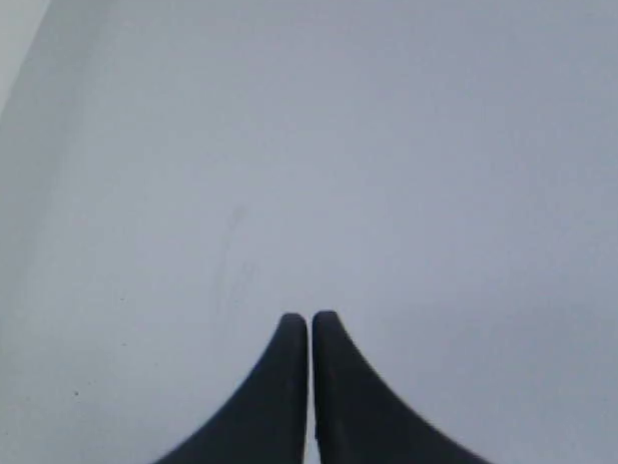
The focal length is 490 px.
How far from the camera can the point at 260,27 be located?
1.692 ft

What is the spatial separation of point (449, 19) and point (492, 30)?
1.62 inches

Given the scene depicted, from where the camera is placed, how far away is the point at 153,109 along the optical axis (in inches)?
21.01

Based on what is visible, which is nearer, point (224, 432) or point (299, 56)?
point (224, 432)

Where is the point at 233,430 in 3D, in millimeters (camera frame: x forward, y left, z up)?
(72, 11, -28)

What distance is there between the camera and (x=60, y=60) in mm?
592

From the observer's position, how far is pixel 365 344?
0.409m

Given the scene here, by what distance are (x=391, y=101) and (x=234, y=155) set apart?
0.161 m

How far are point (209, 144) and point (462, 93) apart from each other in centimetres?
24.9

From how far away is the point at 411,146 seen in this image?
17.23 inches

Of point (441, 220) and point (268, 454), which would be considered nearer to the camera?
point (268, 454)

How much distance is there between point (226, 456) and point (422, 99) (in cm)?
42.4

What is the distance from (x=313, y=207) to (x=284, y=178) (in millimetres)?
42

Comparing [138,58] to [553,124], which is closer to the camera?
[553,124]

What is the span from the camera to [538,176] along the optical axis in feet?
1.315

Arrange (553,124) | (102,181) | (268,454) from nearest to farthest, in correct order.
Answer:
(268,454)
(553,124)
(102,181)

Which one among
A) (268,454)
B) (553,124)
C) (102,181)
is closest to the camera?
(268,454)

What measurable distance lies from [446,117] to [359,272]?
157mm

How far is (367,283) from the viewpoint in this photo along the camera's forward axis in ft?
1.381

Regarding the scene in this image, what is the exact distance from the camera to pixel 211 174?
1.622ft

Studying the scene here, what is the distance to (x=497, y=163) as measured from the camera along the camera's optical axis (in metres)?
0.412

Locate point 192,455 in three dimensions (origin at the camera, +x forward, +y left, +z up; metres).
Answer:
(0.066, 0.015, -0.029)

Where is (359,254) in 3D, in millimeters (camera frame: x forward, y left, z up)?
(429, -43, -19)
